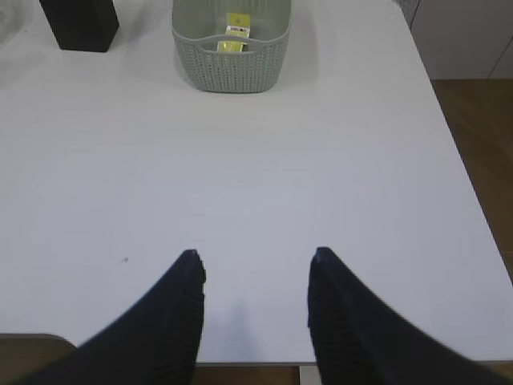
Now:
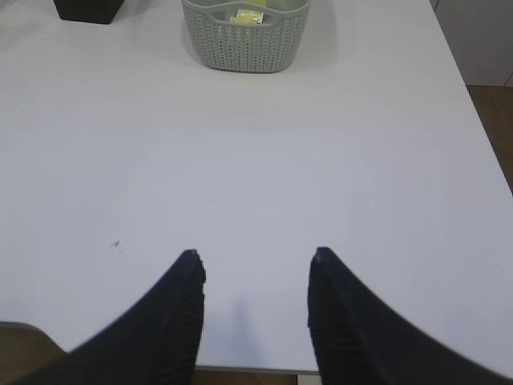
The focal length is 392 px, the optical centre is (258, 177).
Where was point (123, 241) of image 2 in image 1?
[131, 257]
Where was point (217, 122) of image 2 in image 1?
[210, 142]
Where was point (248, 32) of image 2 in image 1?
[234, 59]
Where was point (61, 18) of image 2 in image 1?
[61, 48]
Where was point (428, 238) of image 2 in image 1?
[402, 241]
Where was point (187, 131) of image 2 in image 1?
[183, 152]
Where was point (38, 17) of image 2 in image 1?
[38, 48]
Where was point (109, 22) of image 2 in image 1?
[106, 50]
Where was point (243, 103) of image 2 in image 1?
[233, 122]
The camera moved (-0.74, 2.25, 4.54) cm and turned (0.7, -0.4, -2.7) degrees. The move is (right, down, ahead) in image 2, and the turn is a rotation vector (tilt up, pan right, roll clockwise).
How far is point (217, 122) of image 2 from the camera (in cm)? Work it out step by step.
Match in image 1: (210, 142)
Lens distortion: small
With the camera's turn undone = (210, 142) rotated by (-0.7, 0.4, 2.7) degrees = (214, 145)
Shift in y = 145 - 122 = 23 px
Pixels from centre = 145 - 177 = -32 px
Depth = (focal length × move down - pixels from centre × move ahead) / shift = (392 × 2.25 - (-32) × 4.54) / 23 = (882 - (-145.28)) / 23 = 1027.28 / 23 = 44.7 cm
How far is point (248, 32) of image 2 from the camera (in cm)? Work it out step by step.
Match in image 1: (234, 59)
Lens distortion: small
With the camera's turn undone = (234, 59) rotated by (-0.7, 0.4, 2.7) degrees = (242, 63)
Shift in y = 63 - 32 = 31 px
Pixels from centre = 63 - 177 = -114 px
Depth = (focal length × move down - pixels from centre × move ahead) / shift = (392 × 2.25 - (-114) × 4.54) / 31 = (882 - (-517.56)) / 31 = 1399.56 / 31 = 45.1 cm
